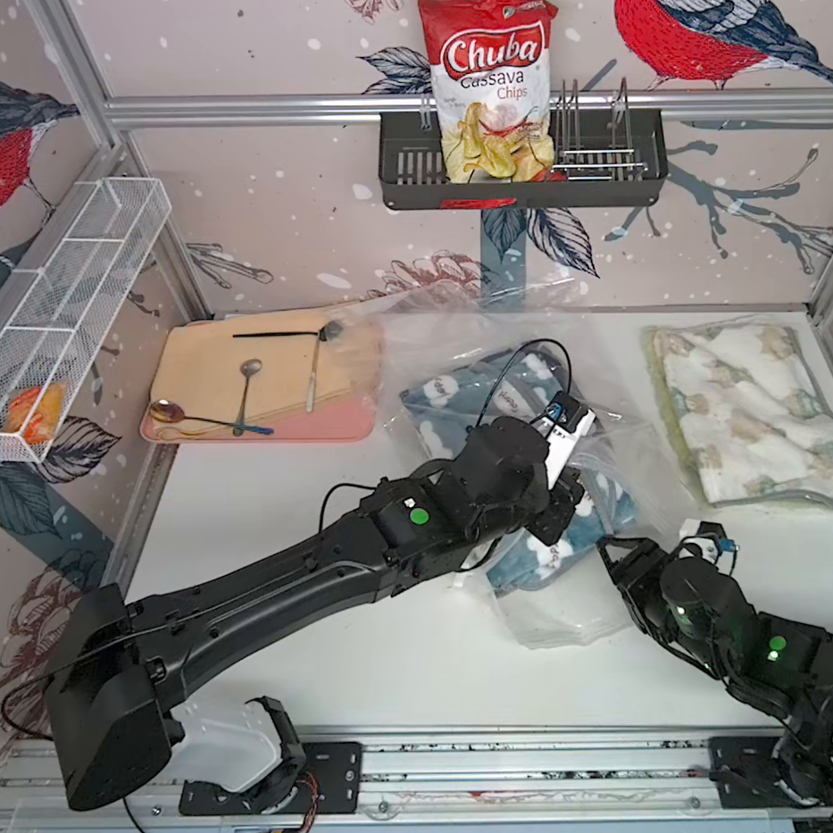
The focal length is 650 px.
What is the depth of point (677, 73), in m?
0.959
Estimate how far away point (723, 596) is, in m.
0.611
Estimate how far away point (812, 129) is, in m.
1.014
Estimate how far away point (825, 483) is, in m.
0.924
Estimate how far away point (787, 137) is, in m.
1.038
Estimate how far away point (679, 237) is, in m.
1.187
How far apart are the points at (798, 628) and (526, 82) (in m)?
0.697
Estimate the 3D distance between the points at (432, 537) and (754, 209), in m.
0.916
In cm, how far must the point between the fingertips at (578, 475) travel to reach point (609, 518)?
16.1
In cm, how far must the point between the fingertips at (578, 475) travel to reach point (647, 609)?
16.8
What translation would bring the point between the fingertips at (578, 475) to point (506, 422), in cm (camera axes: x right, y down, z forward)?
-8.9, -7.5, -16.8
